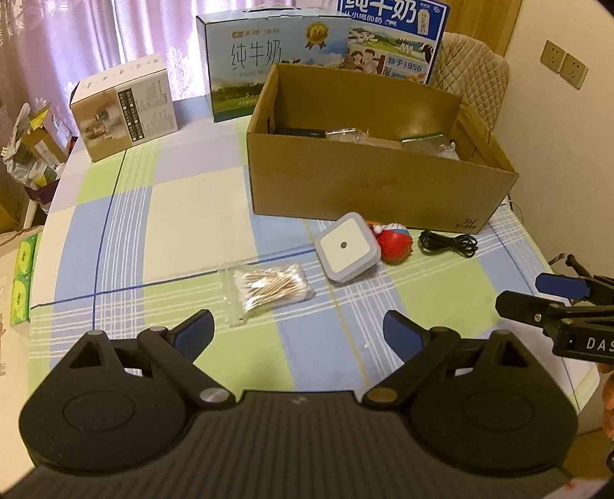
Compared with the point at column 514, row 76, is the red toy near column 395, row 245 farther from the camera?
no

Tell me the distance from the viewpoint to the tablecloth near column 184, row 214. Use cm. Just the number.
37.1

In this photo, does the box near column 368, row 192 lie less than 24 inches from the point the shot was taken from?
yes

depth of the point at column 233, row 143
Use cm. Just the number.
46.3

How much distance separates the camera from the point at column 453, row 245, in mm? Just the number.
354

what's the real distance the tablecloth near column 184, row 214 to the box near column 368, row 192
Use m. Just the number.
0.245

